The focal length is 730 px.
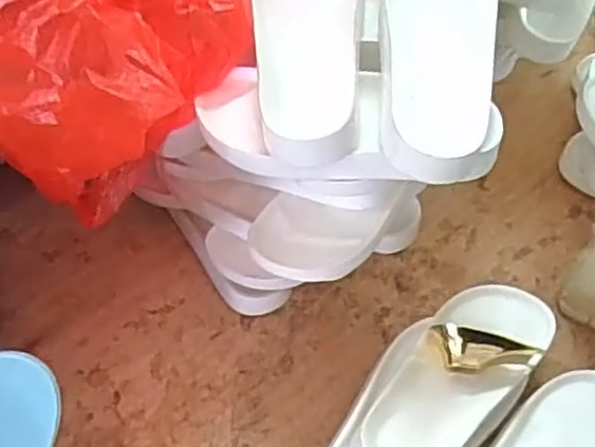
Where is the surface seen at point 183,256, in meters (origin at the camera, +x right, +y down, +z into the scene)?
(-0.119, 0.034, 0.769)

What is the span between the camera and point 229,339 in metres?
0.720

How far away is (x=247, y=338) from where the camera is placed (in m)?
0.720

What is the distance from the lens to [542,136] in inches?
34.77

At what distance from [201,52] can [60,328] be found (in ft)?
1.037

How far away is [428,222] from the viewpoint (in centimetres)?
81.5

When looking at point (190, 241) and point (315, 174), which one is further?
point (190, 241)

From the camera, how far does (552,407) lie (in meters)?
0.639

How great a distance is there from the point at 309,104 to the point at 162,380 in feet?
1.012

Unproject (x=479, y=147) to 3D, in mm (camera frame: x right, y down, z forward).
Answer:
(132, -55, 530)

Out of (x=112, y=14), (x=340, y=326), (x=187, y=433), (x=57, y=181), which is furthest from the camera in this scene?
(x=340, y=326)

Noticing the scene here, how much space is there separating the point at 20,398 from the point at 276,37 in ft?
1.102

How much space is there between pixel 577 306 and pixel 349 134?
34.4cm

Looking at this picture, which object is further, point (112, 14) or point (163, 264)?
point (163, 264)

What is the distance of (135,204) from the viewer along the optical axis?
0.799 m

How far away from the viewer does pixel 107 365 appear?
0.700m

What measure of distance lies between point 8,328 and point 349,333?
332mm

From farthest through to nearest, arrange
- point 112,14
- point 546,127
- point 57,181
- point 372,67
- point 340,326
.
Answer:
1. point 546,127
2. point 340,326
3. point 372,67
4. point 57,181
5. point 112,14

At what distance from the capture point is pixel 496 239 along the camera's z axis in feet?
2.615

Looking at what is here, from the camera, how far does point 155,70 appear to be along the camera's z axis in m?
0.530

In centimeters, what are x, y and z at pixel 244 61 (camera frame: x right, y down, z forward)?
(-4.3, -13.2, 60.0)

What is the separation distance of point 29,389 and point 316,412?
31.5cm

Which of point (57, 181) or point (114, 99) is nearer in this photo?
point (114, 99)
